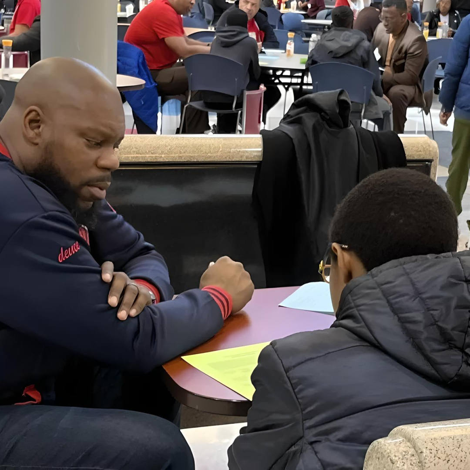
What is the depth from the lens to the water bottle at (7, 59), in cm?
471.5
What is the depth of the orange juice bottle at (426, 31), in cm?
889.1
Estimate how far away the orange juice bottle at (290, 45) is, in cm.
679.3
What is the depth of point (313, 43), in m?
7.06
